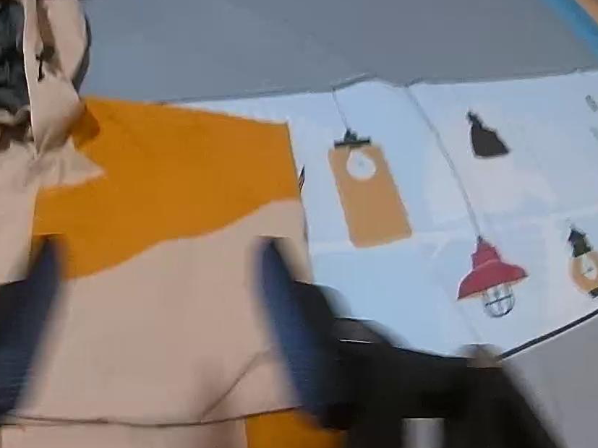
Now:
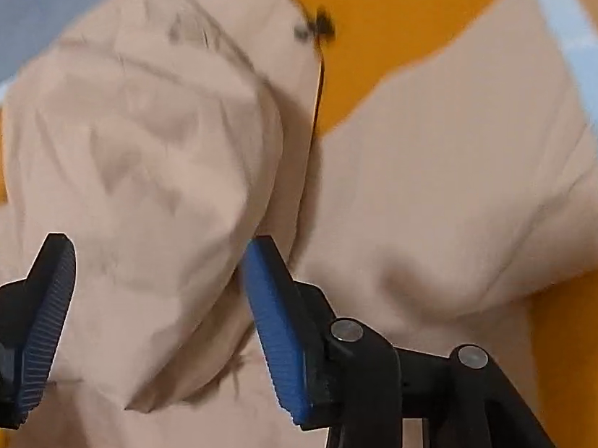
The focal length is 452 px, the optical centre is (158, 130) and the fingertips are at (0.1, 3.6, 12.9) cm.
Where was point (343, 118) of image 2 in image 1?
[116, 263]
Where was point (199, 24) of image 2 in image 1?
[24, 160]
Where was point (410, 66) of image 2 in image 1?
[182, 238]
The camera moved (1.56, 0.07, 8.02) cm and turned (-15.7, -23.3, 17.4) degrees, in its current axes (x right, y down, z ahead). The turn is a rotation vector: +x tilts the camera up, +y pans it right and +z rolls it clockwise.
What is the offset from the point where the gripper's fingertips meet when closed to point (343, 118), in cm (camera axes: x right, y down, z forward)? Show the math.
Match in image 1: (116, 263)
Lens distortion: too large to triangulate
Depth by eye ≈ 25.3 cm
Right of the camera ≈ 11.0 cm
Down from the camera ≈ -0.7 cm
Offset = (right, down, depth) - fingertips = (11.0, -0.7, 25.3) - (0.1, 3.6, 12.9) = (10.9, -4.3, 12.4) cm
Between the fingers? no
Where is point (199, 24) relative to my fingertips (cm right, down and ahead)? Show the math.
Match in image 1: (24, 160)
Lens distortion: too large to triangulate
Depth by eye ≈ 32.0 cm
Right of the camera = (x - centre x) * depth / focal length = (199 - 158) * 32.0 / 452 = 2.9 cm
Down from the camera = (y - centre y) * depth / focal length = (24 - 130) * 32.0 / 452 = -7.5 cm
Offset = (right, down, depth) - fingertips = (2.9, -7.5, 32.0) - (0.1, 3.6, 12.9) = (2.8, -11.1, 19.1) cm
Between the fingers? no
